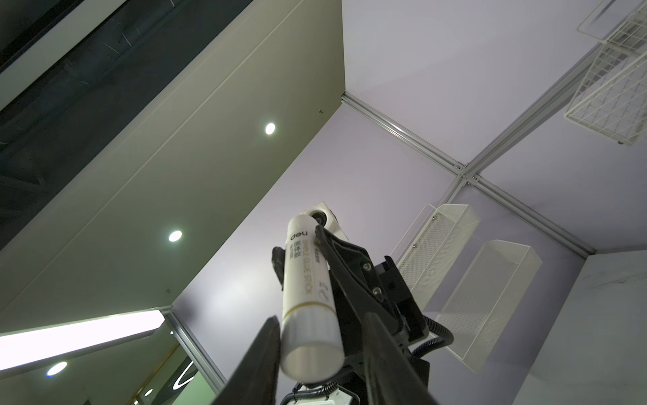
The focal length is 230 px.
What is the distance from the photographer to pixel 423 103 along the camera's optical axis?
72.1 cm

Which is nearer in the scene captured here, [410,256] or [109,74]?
[410,256]

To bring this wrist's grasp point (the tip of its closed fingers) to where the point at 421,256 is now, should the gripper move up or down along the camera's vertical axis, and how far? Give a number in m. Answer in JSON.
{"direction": "down", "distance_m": 0.128}

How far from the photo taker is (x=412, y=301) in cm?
17.4

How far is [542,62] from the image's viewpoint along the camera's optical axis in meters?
0.44

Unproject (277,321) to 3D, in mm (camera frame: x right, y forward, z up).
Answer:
(-17, 89, -45)

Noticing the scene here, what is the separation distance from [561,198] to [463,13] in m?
0.55

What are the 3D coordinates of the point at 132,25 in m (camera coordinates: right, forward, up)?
(-1.133, 1.369, 0.969)

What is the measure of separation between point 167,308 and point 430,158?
1.11 metres

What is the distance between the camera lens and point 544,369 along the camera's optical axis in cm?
57.2

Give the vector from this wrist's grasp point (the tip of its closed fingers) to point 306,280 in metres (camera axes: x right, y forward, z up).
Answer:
(-0.007, 0.012, 0.015)

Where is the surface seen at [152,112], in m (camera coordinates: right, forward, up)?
(-1.186, 1.612, 0.565)

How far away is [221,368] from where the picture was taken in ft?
2.51

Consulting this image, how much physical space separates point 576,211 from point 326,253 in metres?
0.87

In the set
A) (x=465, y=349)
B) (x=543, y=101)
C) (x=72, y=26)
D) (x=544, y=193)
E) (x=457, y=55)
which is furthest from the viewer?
(x=72, y=26)

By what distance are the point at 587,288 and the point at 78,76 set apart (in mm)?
2393

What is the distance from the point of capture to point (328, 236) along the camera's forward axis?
149 millimetres

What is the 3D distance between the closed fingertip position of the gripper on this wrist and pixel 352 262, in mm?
87

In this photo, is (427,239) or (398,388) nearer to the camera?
(398,388)

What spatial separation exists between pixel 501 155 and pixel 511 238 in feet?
0.90

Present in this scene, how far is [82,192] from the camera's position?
152.4 centimetres

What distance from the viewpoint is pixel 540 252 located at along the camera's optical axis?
0.73 meters

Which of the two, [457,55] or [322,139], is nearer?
[457,55]

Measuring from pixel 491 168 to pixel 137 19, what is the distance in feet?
6.56

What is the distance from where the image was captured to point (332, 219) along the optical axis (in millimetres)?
239

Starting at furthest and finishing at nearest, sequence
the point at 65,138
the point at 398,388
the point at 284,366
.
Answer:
the point at 65,138, the point at 284,366, the point at 398,388

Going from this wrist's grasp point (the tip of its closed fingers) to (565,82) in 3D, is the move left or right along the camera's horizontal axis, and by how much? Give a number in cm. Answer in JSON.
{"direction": "right", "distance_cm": 46.0}
